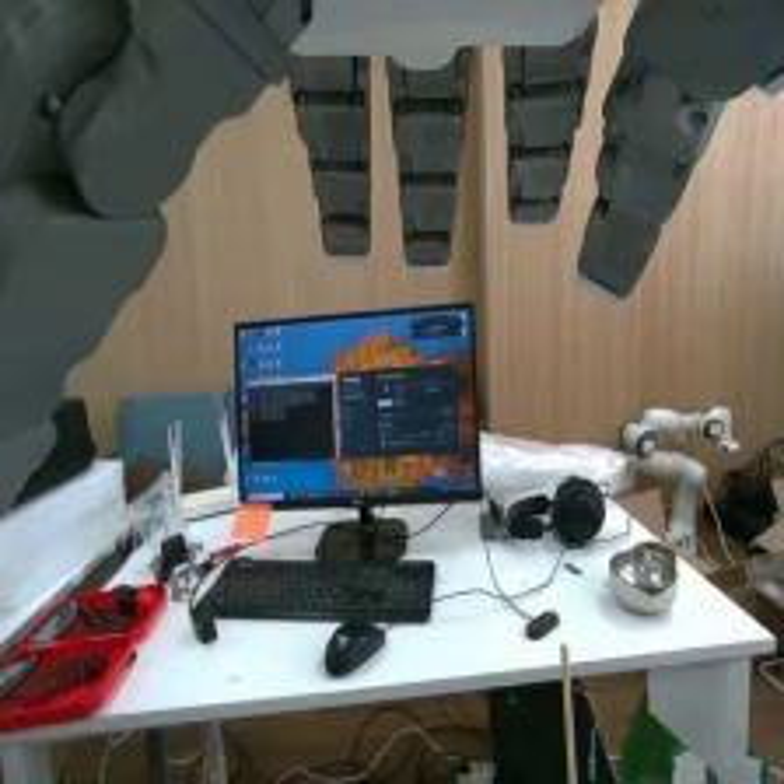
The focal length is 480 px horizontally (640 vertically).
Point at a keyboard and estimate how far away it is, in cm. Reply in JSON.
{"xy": [376, 593], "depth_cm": 88.7}
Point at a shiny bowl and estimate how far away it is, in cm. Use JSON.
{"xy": [642, 579], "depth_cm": 80.6}
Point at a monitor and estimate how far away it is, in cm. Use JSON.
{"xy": [362, 411], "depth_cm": 105.7}
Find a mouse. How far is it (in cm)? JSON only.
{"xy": [351, 642], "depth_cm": 73.8}
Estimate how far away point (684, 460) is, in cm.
244.1
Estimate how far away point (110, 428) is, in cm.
267.3
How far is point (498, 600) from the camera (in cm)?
86.6
